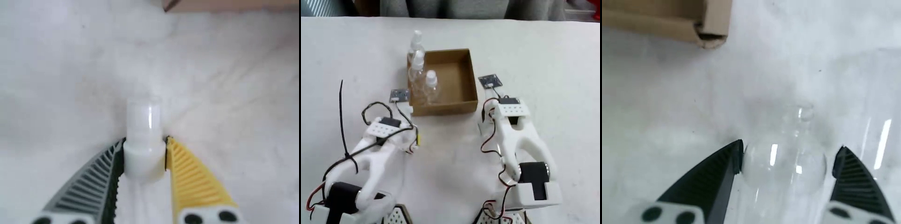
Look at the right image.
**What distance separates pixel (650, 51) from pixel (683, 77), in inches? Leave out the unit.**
0.9

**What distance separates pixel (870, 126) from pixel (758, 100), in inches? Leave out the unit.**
2.7

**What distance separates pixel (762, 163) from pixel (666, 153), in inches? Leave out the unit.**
2.4

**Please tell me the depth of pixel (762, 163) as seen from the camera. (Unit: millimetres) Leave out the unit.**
127

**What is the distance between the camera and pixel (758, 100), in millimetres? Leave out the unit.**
123

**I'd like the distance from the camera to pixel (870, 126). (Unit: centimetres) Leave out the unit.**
12.7

